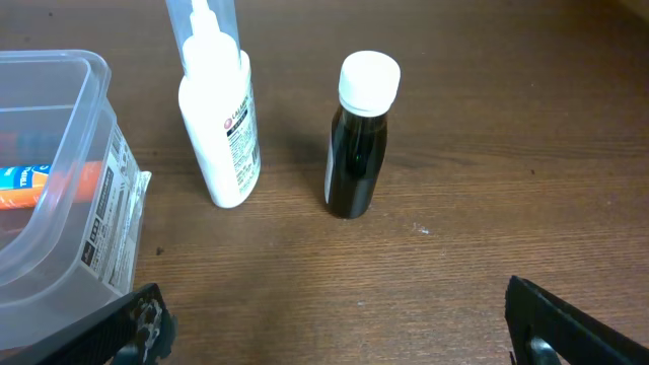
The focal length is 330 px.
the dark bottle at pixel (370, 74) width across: 3 cm.
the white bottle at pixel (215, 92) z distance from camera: 17 cm.
